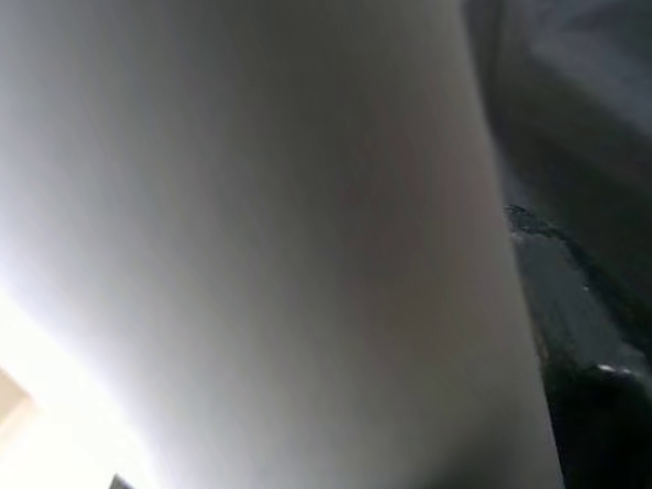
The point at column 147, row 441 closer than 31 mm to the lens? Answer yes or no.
no

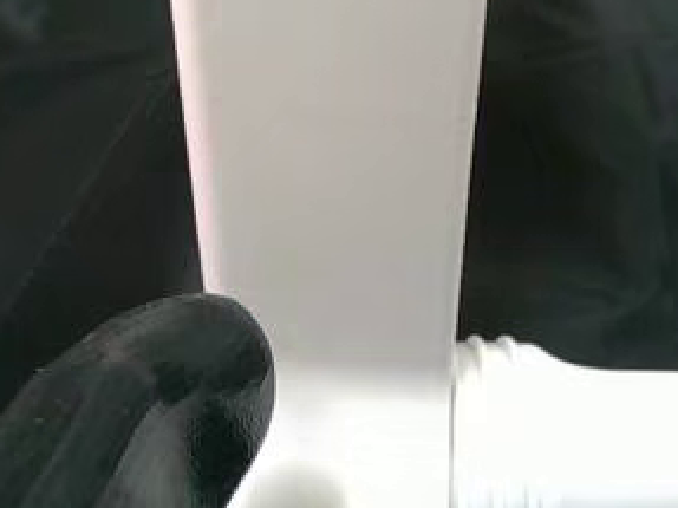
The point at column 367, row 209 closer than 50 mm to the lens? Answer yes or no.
no

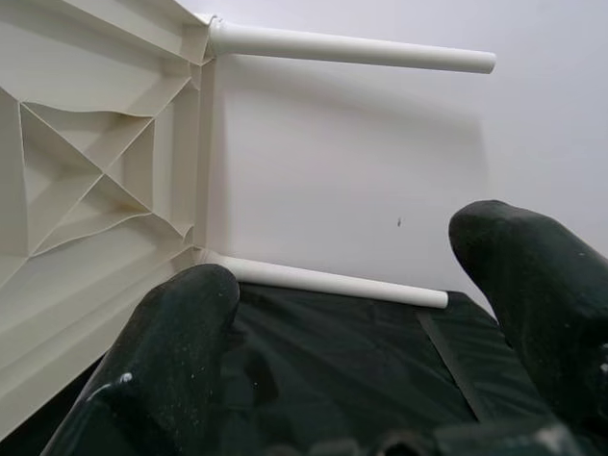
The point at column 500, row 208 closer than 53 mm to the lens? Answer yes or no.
no

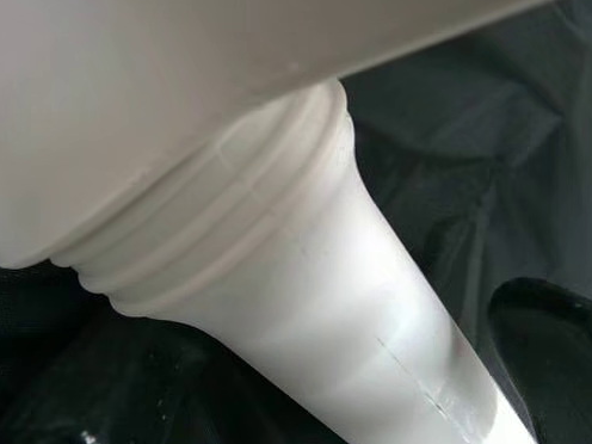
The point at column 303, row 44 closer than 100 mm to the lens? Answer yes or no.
yes

